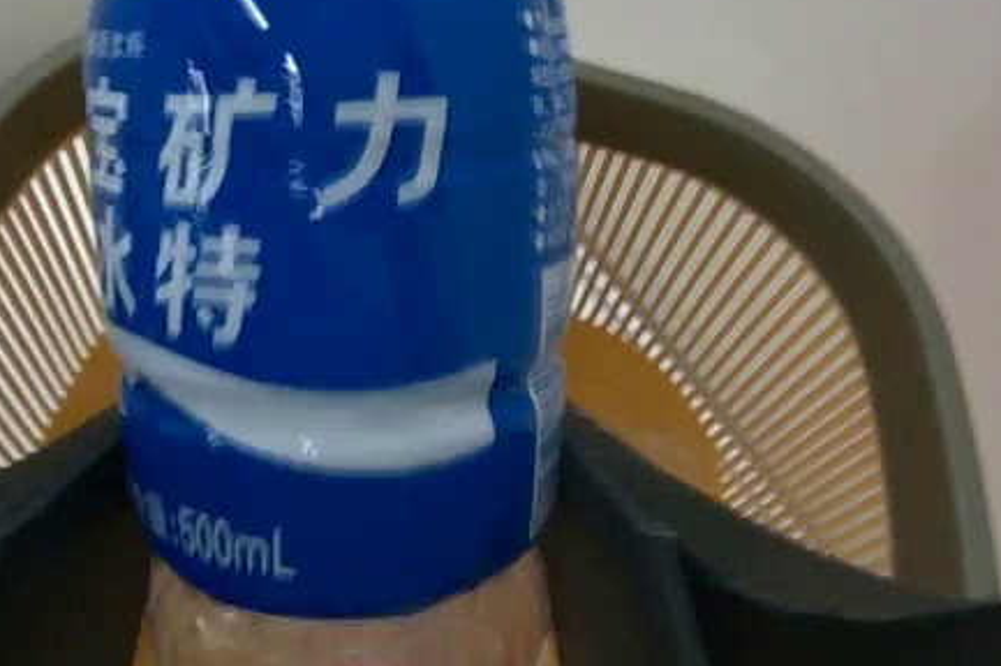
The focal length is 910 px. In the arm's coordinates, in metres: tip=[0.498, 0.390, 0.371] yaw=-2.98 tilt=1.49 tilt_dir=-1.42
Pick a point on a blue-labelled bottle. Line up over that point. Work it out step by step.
Blue-labelled bottle: at (329, 253)
Where the gripper would land: (348, 408)
Error right in the image ≈ -0.005 m
Error up in the image ≈ -0.009 m (measured in the arm's xy plane; from this camera angle, the point appears above the landing spot)
Image right, in the arm's axes = (cos(yaw), sin(yaw)) = (cos(-2.98), sin(-2.98)) = (-0.987, -0.161)
Image up, in the arm's axes = (-sin(yaw), cos(yaw)) = (0.161, -0.987)
Move = error right * image right + error up * image up = -0.005 * (-0.987, -0.161) + (-0.009) * (0.161, -0.987) = (0.003, 0.010) m
New position = tip + move = (0.498, 0.390) + (0.003, 0.010) = (0.501, 0.400) m
Length of the move = sqrt(0.003^2 + 0.010^2) = 0.010 m
Lined up before moving (within 0.02 m)? 0.010 < 0.02, so yes
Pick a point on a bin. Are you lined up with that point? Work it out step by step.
Bin: at (918, 368)
Where the gripper would land: (348, 408)
Error right in the image ≈ 0.142 m
Error up in the image ≈ 0.043 m
Image right, in the arm's axes = (cos(yaw), sin(yaw)) = (cos(-2.98), sin(-2.98)) = (-0.987, -0.161)
Image up, in the arm's axes = (-sin(yaw), cos(yaw)) = (0.161, -0.987)
Move = error right * image right + error up * image up = 0.142 * (-0.987, -0.161) + 0.043 * (0.161, -0.987) = (-0.133, -0.065) m
New position = tip + move = (0.498, 0.390) + (-0.133, -0.065) = (0.365, 0.325) m
Length of the move = sqrt((-0.133)^2 + (-0.065)^2) = 0.148 m
Lined up (within 0.02 m)? 0.148 >= 0.02, so no
